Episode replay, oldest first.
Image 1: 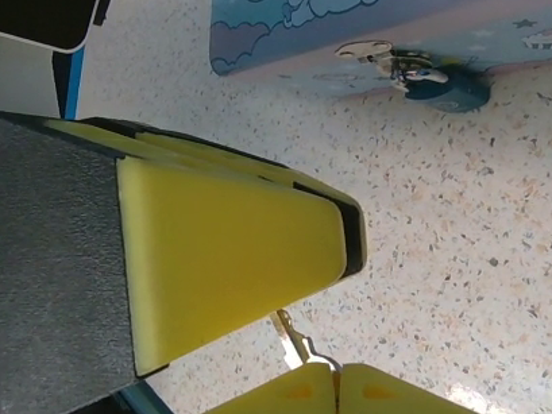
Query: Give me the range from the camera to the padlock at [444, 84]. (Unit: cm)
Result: ~19.4 cm.
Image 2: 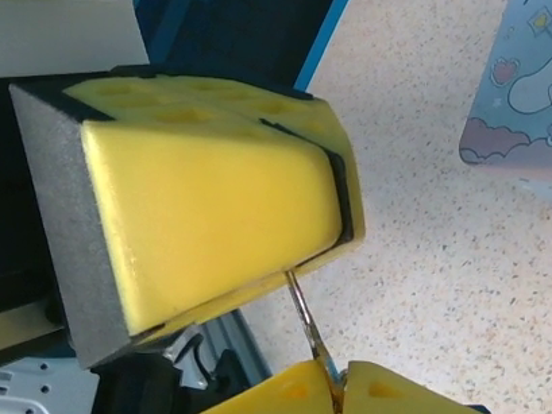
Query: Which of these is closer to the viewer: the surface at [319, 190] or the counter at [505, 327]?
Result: The surface at [319, 190].
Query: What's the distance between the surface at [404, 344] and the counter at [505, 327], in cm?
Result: ~8.6 cm.
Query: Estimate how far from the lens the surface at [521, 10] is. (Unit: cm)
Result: ~25.2 cm.
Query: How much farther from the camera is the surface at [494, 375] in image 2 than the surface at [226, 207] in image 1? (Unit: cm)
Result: 19.5 cm.
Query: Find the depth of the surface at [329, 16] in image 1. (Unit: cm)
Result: ~17.6 cm.
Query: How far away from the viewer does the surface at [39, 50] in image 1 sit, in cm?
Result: ~13.5 cm.
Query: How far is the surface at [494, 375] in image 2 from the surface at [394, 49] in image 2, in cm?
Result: ~34.3 cm.
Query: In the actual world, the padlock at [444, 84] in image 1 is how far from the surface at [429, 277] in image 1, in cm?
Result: ~8.5 cm.
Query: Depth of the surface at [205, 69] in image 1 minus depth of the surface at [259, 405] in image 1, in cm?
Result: ~32.2 cm.
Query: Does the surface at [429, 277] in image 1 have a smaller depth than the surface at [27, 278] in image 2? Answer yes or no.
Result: No.
